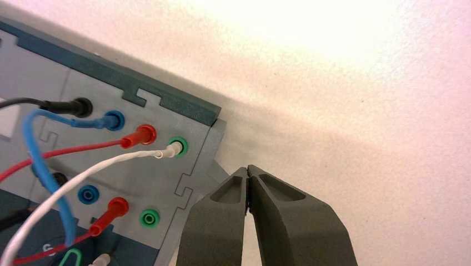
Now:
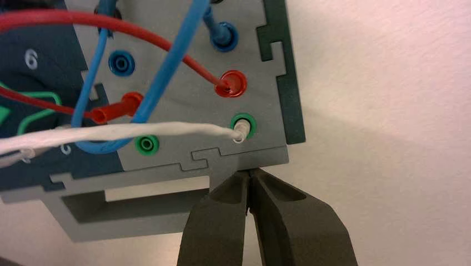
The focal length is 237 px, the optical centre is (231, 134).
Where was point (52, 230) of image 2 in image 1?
out of view
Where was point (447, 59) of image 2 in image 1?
hidden
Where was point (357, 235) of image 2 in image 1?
out of view
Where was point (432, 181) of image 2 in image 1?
out of view
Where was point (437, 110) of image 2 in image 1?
hidden
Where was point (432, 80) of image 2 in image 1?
hidden
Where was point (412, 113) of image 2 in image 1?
hidden
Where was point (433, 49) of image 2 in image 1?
hidden
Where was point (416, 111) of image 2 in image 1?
hidden
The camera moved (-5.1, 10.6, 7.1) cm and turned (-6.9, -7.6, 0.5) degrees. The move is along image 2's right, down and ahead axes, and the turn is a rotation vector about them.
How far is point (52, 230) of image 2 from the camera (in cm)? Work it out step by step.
In image 1: out of view, so can't triangulate
Depth by eye ≈ 28.3 cm
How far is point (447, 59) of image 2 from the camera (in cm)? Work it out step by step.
In image 1: hidden, so can't triangulate
Depth by eye ≈ 17.8 cm
